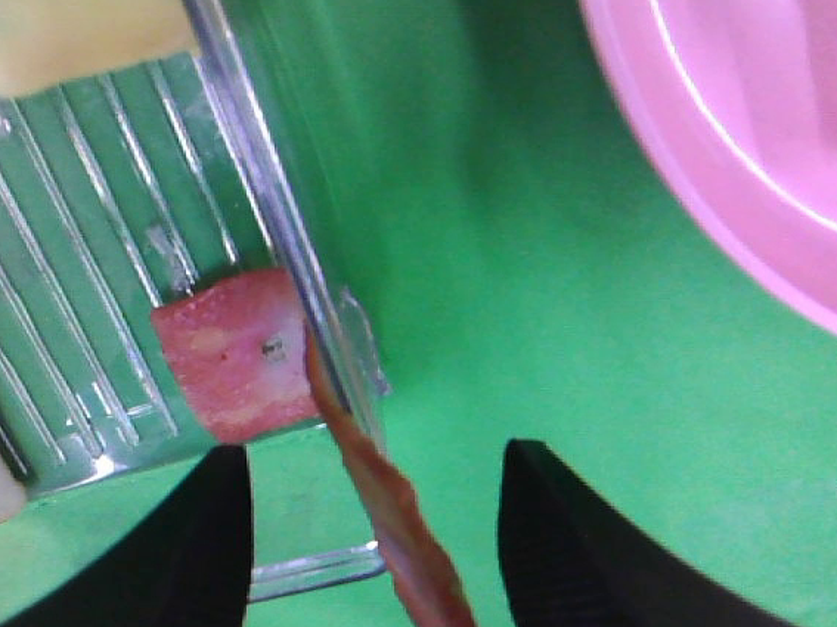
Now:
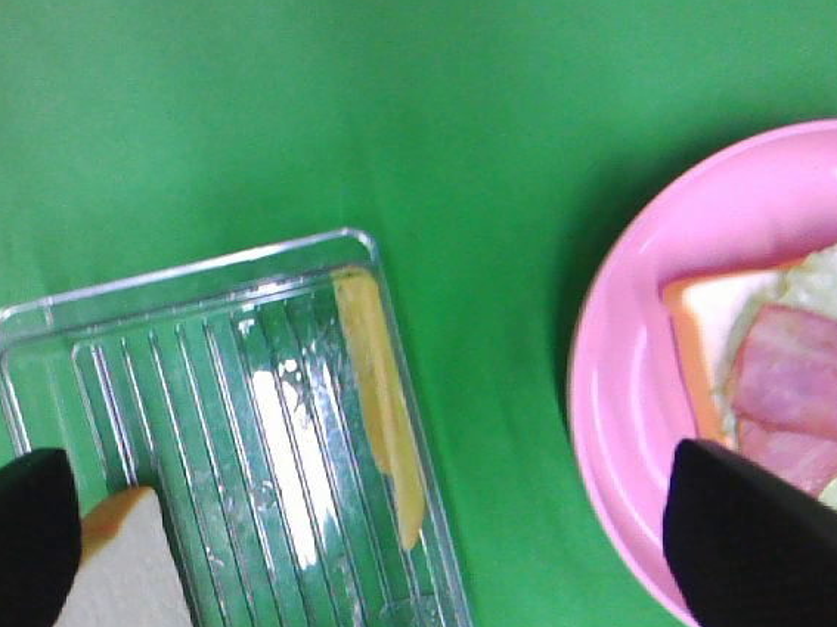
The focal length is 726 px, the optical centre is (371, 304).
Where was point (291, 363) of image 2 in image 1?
out of view
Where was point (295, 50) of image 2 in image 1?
out of view
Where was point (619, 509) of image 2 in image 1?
[665, 86]
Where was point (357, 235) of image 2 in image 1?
out of view
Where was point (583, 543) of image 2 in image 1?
[596, 177]
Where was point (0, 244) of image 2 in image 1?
out of view
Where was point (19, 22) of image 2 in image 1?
out of view
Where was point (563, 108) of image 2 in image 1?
out of view
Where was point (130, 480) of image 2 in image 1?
out of view
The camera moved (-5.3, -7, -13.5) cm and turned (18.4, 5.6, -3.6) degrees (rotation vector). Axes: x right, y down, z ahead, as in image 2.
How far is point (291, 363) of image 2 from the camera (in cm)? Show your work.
In image 1: out of view, so can't triangulate
Depth ≈ 28.9 cm
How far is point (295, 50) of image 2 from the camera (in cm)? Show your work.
In image 1: out of view, so can't triangulate
Depth ≈ 28.2 cm
